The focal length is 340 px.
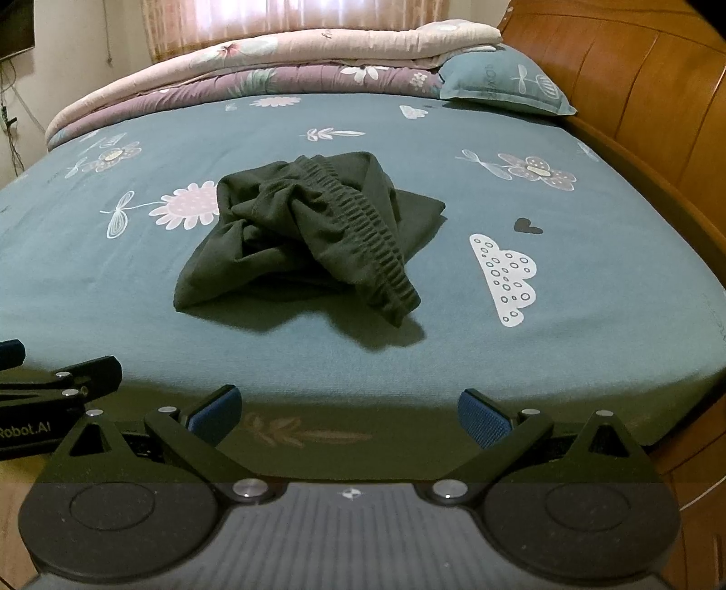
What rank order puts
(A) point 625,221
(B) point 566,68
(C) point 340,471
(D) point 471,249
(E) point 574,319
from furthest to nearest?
(B) point 566,68 → (A) point 625,221 → (D) point 471,249 → (E) point 574,319 → (C) point 340,471

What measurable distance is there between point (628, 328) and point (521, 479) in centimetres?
36.8

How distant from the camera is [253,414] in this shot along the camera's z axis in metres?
0.260

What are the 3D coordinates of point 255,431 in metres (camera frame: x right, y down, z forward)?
(-0.083, 0.099, 0.260)

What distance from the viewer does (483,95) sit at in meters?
0.795

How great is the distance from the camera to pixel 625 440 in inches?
2.43

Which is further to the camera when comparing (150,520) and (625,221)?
(625,221)

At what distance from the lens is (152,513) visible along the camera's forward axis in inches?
1.70

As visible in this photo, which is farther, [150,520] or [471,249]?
[471,249]

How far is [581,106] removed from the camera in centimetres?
72.0

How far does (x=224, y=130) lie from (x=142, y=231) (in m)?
0.412

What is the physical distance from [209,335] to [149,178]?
41.6 centimetres

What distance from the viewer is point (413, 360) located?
0.278 meters

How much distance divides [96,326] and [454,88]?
1.017 metres

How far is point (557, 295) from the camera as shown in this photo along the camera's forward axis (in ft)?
1.072

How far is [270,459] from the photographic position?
26.0 centimetres

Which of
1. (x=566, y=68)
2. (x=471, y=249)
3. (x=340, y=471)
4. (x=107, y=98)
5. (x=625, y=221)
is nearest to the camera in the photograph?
(x=340, y=471)

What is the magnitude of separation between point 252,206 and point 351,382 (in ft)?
0.564

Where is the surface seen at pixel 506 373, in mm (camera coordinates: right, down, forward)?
(130, 53, 268)

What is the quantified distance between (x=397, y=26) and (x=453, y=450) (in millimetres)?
2564

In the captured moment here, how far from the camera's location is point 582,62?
0.651 metres

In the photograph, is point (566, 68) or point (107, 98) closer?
point (566, 68)

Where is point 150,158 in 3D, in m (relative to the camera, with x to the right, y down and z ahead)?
(-0.437, -0.327, 0.571)
